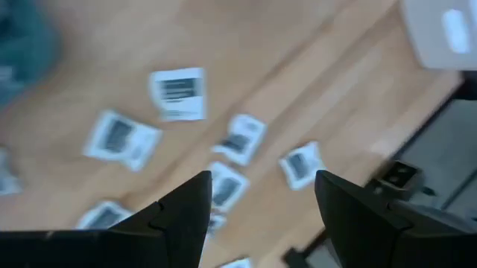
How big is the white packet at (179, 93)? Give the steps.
Actual size ≈ 5.4 cm
Endpoints: (151, 95), (205, 93)
Size in pixels = √((205 - 151)² + (95 - 93)²) = 54 px
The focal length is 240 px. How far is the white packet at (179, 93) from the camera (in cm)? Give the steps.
Depth = focal length · actual size / size in pixels = 240 · 5.4 / 54 = 24.0 cm
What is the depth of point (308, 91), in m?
0.300
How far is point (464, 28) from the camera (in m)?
0.271
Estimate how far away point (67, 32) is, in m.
0.208
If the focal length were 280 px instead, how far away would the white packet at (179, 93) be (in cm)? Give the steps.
Depth = focal length · actual size / size in pixels = 280 · 5.4 / 54 = 28.0 cm
